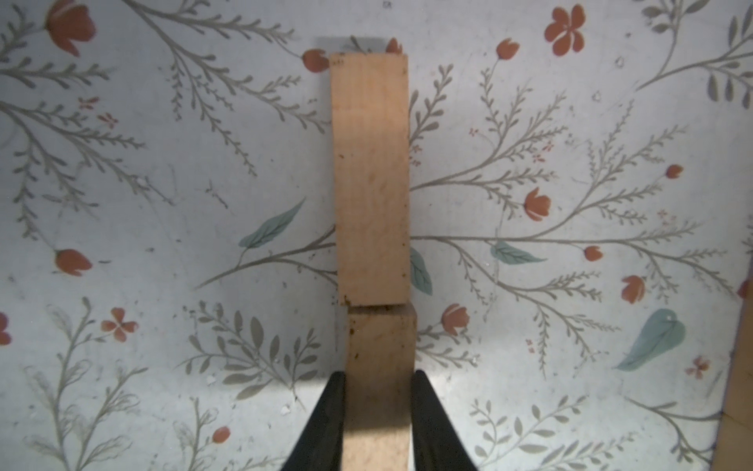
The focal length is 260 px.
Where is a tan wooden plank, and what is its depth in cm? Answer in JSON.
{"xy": [370, 77], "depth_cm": 8.0}
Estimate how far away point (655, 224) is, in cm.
10.6
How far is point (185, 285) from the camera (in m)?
0.097
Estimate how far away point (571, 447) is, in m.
0.116
